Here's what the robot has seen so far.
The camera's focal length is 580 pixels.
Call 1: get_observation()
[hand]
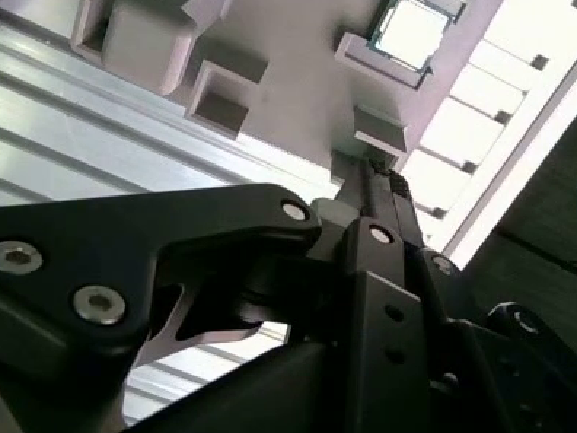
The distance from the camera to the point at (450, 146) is 14.9 inches.
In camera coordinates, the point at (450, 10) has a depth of 12.6 inches.
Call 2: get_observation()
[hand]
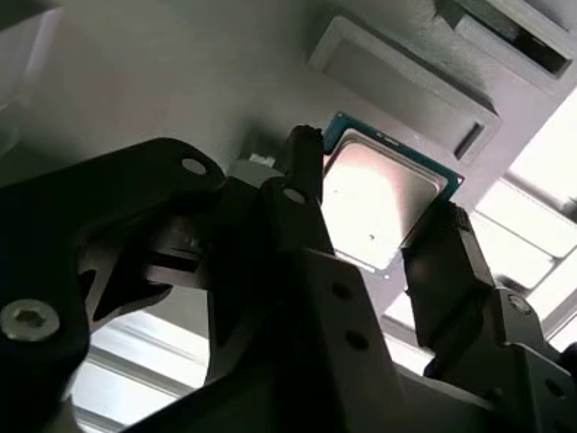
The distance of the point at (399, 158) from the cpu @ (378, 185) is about 0.4 inches.
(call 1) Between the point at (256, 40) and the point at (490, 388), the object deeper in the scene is the point at (256, 40).
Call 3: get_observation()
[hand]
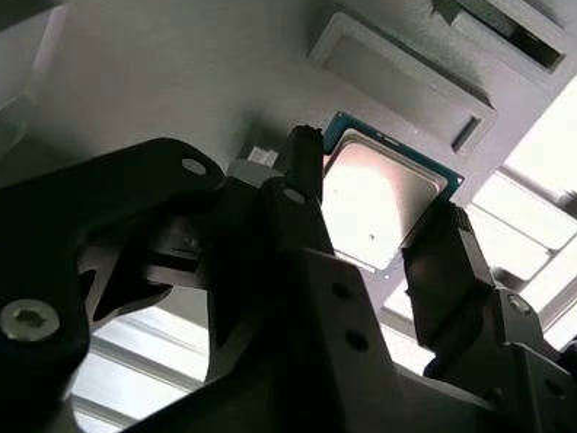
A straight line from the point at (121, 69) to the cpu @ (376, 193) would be 3.6 inches long.
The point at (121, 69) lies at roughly 7.3 inches from the camera.
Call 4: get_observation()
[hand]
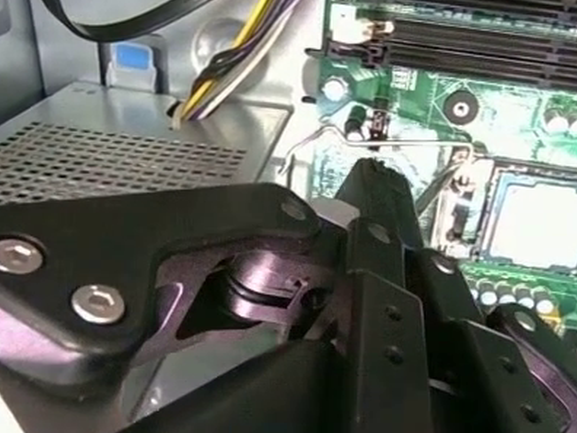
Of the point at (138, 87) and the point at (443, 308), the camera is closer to the point at (443, 308).
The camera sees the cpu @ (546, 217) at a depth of 8.0 inches.
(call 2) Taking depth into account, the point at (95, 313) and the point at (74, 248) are 0.9 inches apart.
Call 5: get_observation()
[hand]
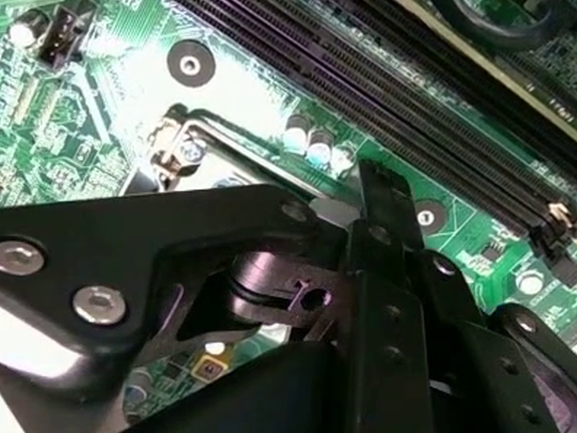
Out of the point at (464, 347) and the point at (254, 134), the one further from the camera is the point at (254, 134).
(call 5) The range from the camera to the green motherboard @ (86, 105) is 6.1 inches.
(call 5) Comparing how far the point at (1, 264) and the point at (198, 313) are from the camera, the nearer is the point at (1, 264).
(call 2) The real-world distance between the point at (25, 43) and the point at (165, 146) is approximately 3.2 inches.
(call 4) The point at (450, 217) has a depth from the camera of 8.4 inches.
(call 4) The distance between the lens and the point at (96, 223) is 3.4 inches.
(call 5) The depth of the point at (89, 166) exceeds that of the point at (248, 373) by 3.4 inches.
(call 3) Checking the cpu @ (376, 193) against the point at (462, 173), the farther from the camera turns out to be the point at (462, 173).
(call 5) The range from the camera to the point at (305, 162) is 6.2 inches.
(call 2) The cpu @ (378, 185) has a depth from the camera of 5.8 inches.
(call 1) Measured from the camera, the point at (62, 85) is 15.2 inches away.
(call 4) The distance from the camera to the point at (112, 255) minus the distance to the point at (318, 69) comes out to -4.9 inches.
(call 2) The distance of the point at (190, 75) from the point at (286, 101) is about 1.2 inches.
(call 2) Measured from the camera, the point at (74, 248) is 3.3 inches away.
